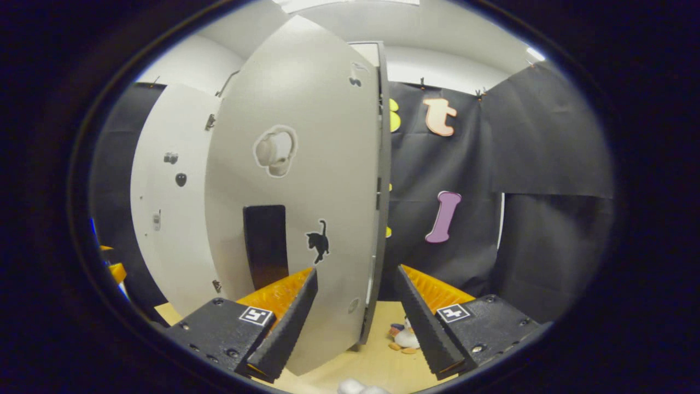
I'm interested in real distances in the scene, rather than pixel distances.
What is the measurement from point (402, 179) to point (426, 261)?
0.490 meters

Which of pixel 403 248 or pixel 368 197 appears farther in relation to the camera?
pixel 403 248

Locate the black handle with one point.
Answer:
(264, 246)

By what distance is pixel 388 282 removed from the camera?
84.3cm

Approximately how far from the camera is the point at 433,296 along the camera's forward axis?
86 mm

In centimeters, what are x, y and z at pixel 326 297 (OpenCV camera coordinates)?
(-3.5, 15.9, 21.7)

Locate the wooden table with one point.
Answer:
[377, 366]

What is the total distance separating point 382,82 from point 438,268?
0.945m

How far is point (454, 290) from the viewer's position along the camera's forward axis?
8.5 centimetres

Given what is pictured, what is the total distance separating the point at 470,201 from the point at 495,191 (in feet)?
0.517

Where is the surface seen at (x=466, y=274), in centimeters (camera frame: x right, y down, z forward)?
(65.2, 46.9, 74.3)

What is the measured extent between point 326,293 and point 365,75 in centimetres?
41.3

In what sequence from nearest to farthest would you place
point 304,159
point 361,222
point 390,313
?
point 304,159 → point 361,222 → point 390,313

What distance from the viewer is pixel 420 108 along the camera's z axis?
76.5 cm

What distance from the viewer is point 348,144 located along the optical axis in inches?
8.81

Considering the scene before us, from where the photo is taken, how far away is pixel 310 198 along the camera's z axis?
0.607 feet

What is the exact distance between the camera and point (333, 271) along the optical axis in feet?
0.737

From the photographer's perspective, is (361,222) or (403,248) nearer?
(361,222)

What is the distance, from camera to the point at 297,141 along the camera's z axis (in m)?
0.162

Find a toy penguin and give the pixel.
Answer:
(404, 336)
